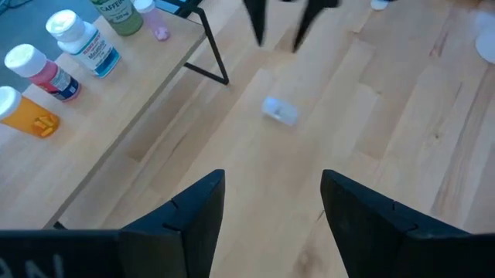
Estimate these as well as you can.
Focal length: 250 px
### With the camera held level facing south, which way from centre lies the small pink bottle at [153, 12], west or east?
east

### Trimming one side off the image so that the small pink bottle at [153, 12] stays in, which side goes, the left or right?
right

